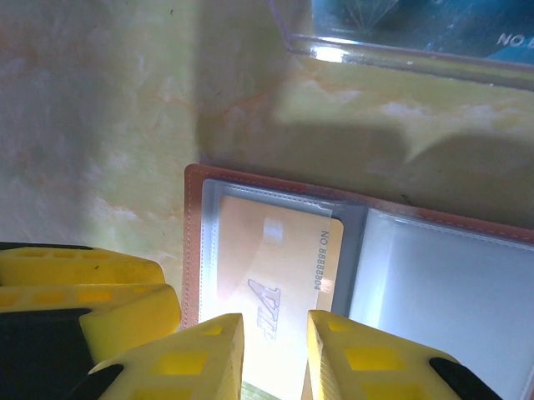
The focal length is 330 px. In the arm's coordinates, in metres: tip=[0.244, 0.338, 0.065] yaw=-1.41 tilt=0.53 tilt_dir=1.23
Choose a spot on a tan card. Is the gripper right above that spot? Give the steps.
Tan card: pixel (279, 252)
Going straight down, the gripper lands at: (319, 277)
Offset right in the picture ≈ -0.017 m
Offset up in the picture ≈ 0.008 m
Picture right, in the arm's axes = (cos(yaw), sin(yaw)) = (cos(-1.41), sin(-1.41)) = (0.160, -0.987)
Picture up, in the arm's axes = (-sin(yaw), cos(yaw)) = (0.987, 0.160)
Move = offset right * picture right + offset up * picture up = -0.017 * (0.160, -0.987) + 0.008 * (0.987, 0.160) = (0.005, 0.018) m
Goal = tip + move = (0.244, 0.338) + (0.005, 0.018) = (0.249, 0.356) m
Distance to move = sqrt(0.005^2 + 0.018^2) = 0.019 m
Lined up (within 0.02 m)? 0.019 < 0.02, so yes
